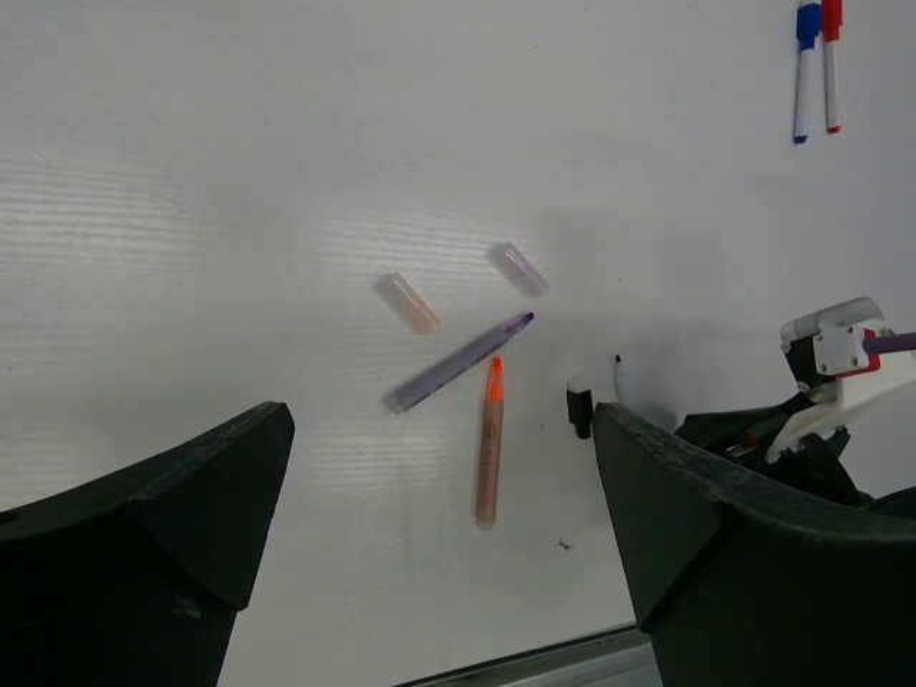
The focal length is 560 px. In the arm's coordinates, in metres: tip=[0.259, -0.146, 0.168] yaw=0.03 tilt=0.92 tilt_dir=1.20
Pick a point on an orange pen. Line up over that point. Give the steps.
Orange pen: pixel (491, 437)
Spot straight below the gripper: (309, 365)
Error right in the image ≈ 0.107 m
Error up in the image ≈ -0.048 m
Image right, in the arm's axes = (cos(yaw), sin(yaw)) = (cos(0.03), sin(0.03)) = (1.000, 0.030)
Image up, in the arm's axes = (-sin(yaw), cos(yaw)) = (-0.030, 1.000)
Move = error right * image right + error up * image up = 0.107 * (1.000, 0.030) + (-0.048) * (-0.030, 1.000) = (0.108, -0.045) m
New position = tip + move = (0.259, -0.146) + (0.108, -0.045) = (0.367, -0.191) m
Distance to move = sqrt(0.108^2 + (-0.045)^2) = 0.117 m
Already lined up (within 0.02 m)? 0.117 >= 0.02, so no
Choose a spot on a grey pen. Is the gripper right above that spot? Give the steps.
Grey pen: pixel (434, 378)
Spot straight below the gripper: (309, 365)
Error right in the image ≈ 0.070 m
Error up in the image ≈ -0.010 m
Image right, in the arm's axes = (cos(yaw), sin(yaw)) = (cos(0.03), sin(0.03)) = (1.000, 0.030)
Image up, in the arm's axes = (-sin(yaw), cos(yaw)) = (-0.030, 1.000)
Move = error right * image right + error up * image up = 0.070 * (1.000, 0.030) + (-0.010) * (-0.030, 1.000) = (0.070, -0.008) m
New position = tip + move = (0.259, -0.146) + (0.070, -0.008) = (0.329, -0.154) m
Distance to move = sqrt(0.070^2 + (-0.008)^2) = 0.070 m
Lined up (within 0.02 m)? 0.070 >= 0.02, so no
